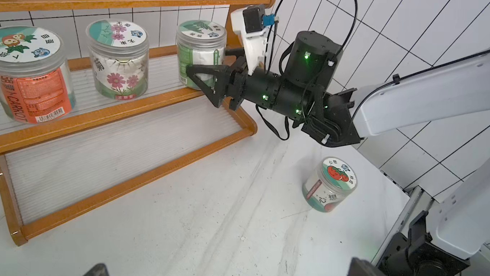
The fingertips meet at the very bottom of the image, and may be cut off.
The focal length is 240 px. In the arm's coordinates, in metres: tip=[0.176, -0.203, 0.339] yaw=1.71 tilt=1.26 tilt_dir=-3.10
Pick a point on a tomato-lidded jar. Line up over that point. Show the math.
Tomato-lidded jar: at (331, 184)
Going straight down, the gripper lands: below the picture
Offset right in the picture ≈ 0.286 m
Offset up in the picture ≈ 0.243 m
Picture right, in the arm's axes = (cos(yaw), sin(yaw)) = (cos(1.71), sin(1.71)) = (-0.139, 0.990)
Picture up, in the arm's axes = (-sin(yaw), cos(yaw)) = (-0.990, -0.139)
Move = offset right × picture right + offset up × picture up = 0.286 × (-0.139, 0.990) + 0.243 × (-0.990, -0.139) = (-0.280, 0.249) m
New position = tip + move = (0.176, -0.203) + (-0.280, 0.249) = (-0.104, 0.046) m
Distance to move = √((-0.280)² + 0.249²) = 0.375 m
Lined up to begin with (within 0.02 m)? 0.375 ≥ 0.02, so no
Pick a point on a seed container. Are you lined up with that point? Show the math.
Seed container: at (201, 54)
Going straight down, the gripper lands: below the picture
Offset right in the picture ≈ -0.012 m
Offset up in the picture ≈ 0.311 m
Picture right, in the arm's axes = (cos(yaw), sin(yaw)) = (cos(1.71), sin(1.71)) = (-0.139, 0.990)
Picture up, in the arm's axes = (-sin(yaw), cos(yaw)) = (-0.990, -0.139)
Move = offset right × picture right + offset up × picture up = -0.012 × (-0.139, 0.990) + 0.311 × (-0.990, -0.139) = (-0.306, -0.055) m
New position = tip + move = (0.176, -0.203) + (-0.306, -0.055) = (-0.130, -0.258) m
Distance to move = √((-0.306)² + (-0.055)²) = 0.311 m
Lined up (within 0.02 m)? 0.311 ≥ 0.02, so no
